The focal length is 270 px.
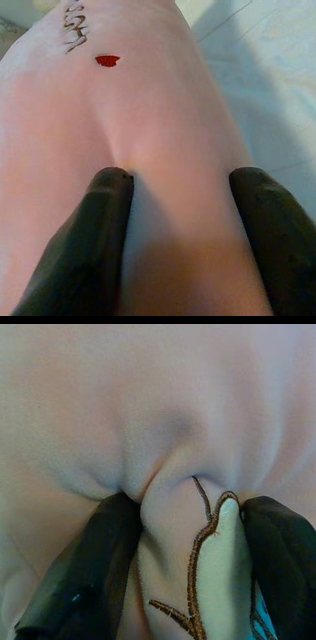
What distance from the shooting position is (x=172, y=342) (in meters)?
0.073

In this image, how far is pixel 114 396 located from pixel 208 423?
0.093ft

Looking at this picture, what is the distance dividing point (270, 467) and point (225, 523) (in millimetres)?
28

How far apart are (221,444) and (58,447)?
0.161 ft

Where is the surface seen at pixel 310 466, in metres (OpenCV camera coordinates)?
(0.057, -0.006, 0.097)

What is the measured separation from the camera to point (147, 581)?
0.262ft

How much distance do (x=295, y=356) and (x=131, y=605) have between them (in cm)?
9.4

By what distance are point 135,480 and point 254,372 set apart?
0.049 meters

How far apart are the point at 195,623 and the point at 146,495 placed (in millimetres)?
39

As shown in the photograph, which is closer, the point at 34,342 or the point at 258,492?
the point at 34,342

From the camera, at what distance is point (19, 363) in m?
0.080

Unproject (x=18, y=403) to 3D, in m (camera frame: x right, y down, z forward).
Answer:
(-0.041, -0.023, 0.080)

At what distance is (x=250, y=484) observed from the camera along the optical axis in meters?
0.096

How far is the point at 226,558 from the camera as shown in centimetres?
8.3

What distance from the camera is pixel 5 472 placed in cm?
8.7

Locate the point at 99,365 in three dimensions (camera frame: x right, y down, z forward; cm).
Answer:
(-1.6, -3.3, 7.6)

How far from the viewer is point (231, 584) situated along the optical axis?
0.267 ft

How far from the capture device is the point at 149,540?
0.085m

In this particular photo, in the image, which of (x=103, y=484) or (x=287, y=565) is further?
(x=103, y=484)

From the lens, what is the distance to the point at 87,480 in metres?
0.086
